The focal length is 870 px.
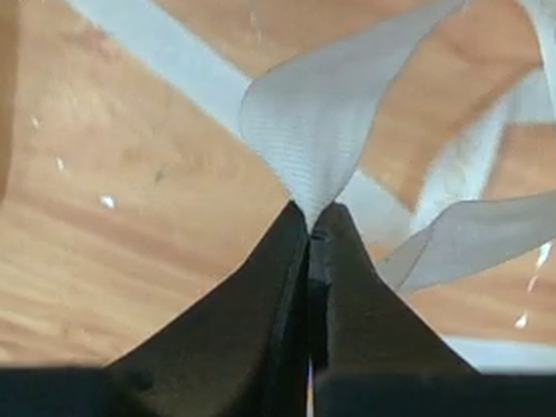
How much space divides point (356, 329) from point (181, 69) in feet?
0.96

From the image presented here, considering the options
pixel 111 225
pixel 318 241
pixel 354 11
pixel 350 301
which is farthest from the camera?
pixel 111 225

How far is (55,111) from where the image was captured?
15.05 inches

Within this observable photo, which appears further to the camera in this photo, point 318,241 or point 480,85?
point 480,85

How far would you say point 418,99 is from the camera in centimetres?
36.2

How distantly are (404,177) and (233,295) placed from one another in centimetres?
27.5

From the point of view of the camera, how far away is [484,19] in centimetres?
35.2

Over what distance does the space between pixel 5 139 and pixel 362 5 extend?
0.546 feet

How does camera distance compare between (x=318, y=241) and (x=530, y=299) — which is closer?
(x=318, y=241)

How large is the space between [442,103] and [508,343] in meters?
0.11

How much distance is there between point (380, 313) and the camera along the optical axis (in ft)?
0.31

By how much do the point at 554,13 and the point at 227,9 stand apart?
13.8 centimetres

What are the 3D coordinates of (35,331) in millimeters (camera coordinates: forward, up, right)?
(405, -54, -107)

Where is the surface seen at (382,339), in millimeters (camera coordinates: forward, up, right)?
(89, -13, 11)

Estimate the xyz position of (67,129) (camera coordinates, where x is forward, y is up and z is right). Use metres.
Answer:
(0.383, 0.035, -0.091)

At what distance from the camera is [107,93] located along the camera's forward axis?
14.87 inches

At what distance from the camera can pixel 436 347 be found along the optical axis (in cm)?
8.6

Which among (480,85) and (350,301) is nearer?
(350,301)

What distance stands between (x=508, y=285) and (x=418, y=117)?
0.08 meters

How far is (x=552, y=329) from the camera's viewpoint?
0.38 metres

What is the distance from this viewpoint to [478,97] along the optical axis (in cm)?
36.0

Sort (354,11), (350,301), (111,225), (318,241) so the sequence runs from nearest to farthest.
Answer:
(350,301)
(318,241)
(354,11)
(111,225)

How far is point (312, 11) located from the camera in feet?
1.18
